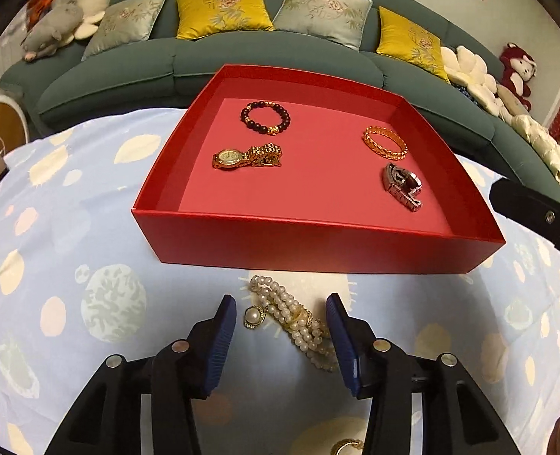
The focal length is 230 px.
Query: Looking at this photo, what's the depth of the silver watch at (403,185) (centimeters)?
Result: 19.1
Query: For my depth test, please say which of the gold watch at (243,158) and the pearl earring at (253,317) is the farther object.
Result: gold watch
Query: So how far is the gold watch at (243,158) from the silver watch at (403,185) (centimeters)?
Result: 14.2
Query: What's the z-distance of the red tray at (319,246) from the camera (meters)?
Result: 0.114
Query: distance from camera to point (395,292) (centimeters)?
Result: 13.7
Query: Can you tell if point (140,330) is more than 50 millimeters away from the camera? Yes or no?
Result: yes
